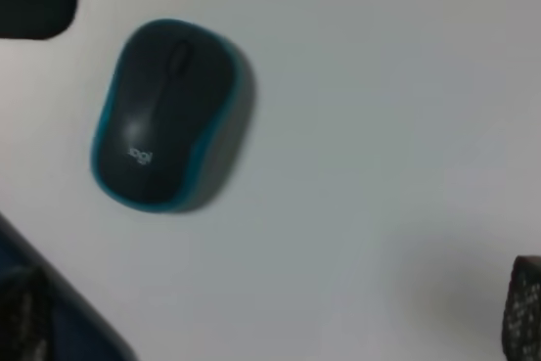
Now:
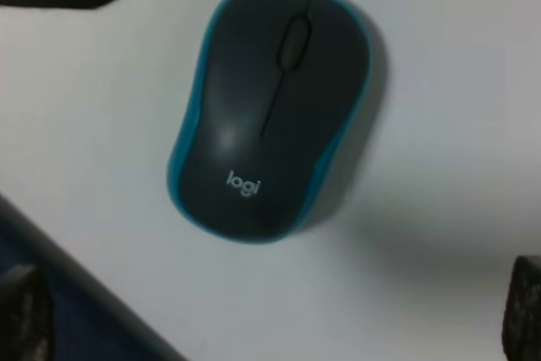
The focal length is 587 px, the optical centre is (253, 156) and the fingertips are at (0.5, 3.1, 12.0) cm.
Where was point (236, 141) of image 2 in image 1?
[135, 124]
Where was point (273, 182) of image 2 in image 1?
[162, 154]
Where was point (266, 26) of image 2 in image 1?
[160, 48]
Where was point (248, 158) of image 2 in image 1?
[143, 136]
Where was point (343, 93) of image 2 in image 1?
[214, 96]
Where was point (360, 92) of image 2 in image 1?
[227, 97]
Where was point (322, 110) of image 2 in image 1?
[197, 105]
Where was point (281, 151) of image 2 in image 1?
[167, 132]
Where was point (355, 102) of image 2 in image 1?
[223, 104]
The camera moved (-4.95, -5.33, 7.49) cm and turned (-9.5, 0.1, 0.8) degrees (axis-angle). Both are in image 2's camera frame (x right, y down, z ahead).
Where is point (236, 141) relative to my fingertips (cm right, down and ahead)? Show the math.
Match in image 1: (135, 124)
Lens distortion: small
Without the rotation = (135, 124) rotated by (9.5, -0.1, -0.8) degrees = (130, 26)
Disparity in y = 26 - 141 = -115 px
Pixels from centre = 26 - 156 = -130 px
Depth = (focal length * move down - pixels from centre * move ahead) / disparity = (587 * (-5.33) - (-130) * 7.49) / (-115) = (-3128.71 - (-973.7)) / (-115) = -2155.01 / (-115) = 18.7 cm
Right of the camera = (x - centre x) * depth / focal length = (236 - 253) * 18.7 / 587 = -0.5 cm
Down from the camera = (y - centre y) * depth / focal length = (141 - 156) * 18.7 / 587 = -0.5 cm
From the fingertips = (right, down, depth) - fingertips = (-0.5, -0.5, 18.7) - (0.5, 3.1, 12.0) = (-1.0, -3.6, 6.7) cm
Between the fingers? no
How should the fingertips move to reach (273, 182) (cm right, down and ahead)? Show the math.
Match in image 1: (162, 154)
Lens distortion: small
Without the rotation = (162, 154) rotated by (9.5, -0.1, -0.8) degrees = (159, 57)
Disparity in y = 57 - 182 = -125 px
Pixels from centre = 57 - 156 = -99 px
Depth = (focal length * move down - pixels from centre * move ahead) / disparity = (587 * (-5.33) - (-99) * 7.49) / (-125) = (-3128.71 - (-741.51)) / (-125) = -2387.2 / (-125) = 19.1 cm
Right of the camera = (x - centre x) * depth / focal length = (273 - 253) * 19.1 / 587 = 0.7 cm
Down from the camera = (y - centre y) * depth / focal length = (182 - 156) * 19.1 / 587 = 0.8 cm
From the fingertips = (right, down, depth) - fingertips = (0.7, 0.8, 19.1) - (0.5, 3.1, 12.0) = (0.2, -2.3, 7.1) cm
Between the fingers? no
